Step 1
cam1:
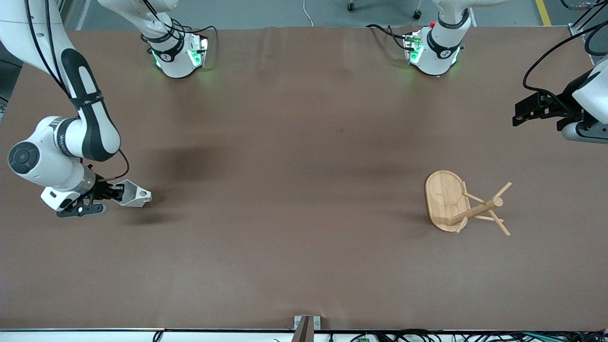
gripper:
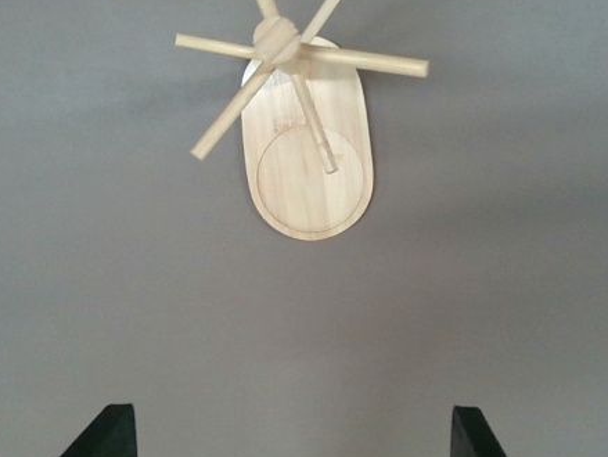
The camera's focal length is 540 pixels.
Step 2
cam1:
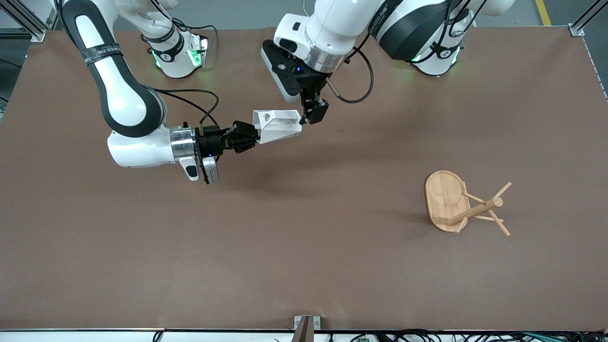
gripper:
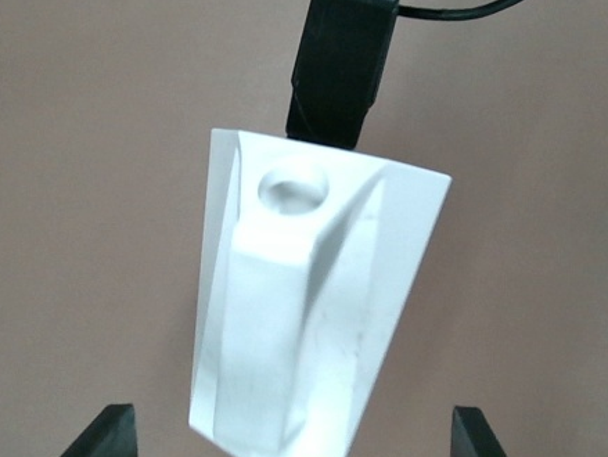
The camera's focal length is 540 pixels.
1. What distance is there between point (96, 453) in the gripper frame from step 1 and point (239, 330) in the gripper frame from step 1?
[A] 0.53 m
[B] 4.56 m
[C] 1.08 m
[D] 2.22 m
[A]
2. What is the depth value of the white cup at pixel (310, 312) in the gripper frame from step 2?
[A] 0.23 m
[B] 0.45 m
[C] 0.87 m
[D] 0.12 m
[A]
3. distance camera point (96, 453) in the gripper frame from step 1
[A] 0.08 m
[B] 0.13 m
[B]
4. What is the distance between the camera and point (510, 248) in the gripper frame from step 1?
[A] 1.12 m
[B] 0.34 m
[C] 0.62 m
[C]
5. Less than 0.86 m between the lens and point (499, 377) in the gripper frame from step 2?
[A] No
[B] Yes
[B]
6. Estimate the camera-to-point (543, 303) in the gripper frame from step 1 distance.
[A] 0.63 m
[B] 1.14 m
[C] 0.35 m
[A]
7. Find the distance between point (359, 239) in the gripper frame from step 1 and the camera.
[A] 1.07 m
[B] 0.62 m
[B]
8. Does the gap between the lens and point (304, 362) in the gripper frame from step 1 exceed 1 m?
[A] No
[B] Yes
[A]
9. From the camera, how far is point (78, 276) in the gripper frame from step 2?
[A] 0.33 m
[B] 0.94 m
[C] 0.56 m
[C]
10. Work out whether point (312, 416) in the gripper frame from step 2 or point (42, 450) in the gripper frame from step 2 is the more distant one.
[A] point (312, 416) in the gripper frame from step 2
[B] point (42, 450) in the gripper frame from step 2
[B]
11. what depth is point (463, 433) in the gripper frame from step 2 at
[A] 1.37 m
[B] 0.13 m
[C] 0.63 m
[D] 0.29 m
[B]
